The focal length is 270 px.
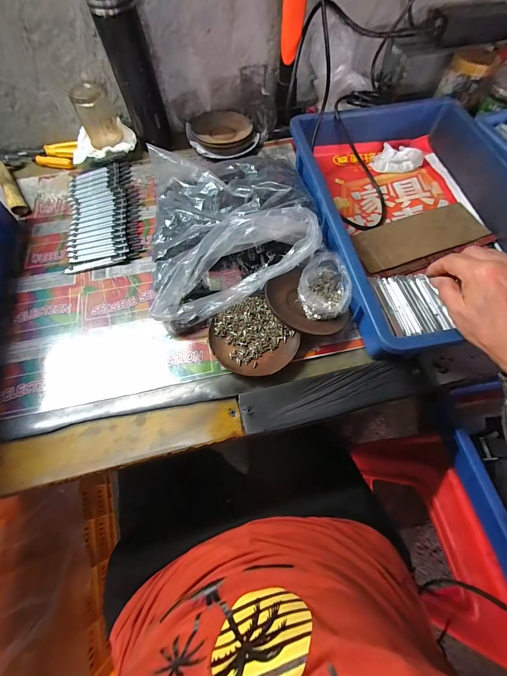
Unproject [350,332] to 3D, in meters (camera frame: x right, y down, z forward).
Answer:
(0.130, -0.008, 0.367)

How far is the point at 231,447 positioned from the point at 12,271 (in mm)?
752

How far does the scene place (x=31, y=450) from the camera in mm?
312

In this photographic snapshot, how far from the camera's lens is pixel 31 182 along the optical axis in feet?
1.649

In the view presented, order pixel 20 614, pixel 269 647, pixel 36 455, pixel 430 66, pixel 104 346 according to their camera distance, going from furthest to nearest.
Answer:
pixel 430 66 > pixel 20 614 > pixel 104 346 > pixel 36 455 > pixel 269 647

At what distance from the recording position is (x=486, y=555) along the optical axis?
0.373 meters

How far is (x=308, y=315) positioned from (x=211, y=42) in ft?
1.675

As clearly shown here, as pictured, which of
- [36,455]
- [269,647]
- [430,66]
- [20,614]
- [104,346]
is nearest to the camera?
[269,647]

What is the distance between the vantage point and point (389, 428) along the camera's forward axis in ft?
3.123

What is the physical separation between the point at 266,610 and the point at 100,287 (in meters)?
0.429

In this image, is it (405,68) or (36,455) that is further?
(405,68)

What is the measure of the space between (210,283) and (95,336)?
0.175m

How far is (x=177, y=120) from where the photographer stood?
559mm

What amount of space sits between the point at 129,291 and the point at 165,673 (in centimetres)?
39.8

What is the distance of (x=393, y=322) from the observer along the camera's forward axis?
1.084 ft

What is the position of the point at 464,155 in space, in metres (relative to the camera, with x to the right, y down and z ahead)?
(0.352, -0.305, 0.455)

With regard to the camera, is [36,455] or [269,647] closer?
[269,647]

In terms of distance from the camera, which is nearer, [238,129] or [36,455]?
[36,455]

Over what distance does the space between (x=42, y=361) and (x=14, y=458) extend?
0.121 m

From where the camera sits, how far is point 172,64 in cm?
48.2

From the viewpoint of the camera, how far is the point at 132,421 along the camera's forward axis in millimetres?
323

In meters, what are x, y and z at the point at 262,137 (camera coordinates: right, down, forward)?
(0.017, -0.396, 0.539)

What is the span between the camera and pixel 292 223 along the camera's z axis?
368mm
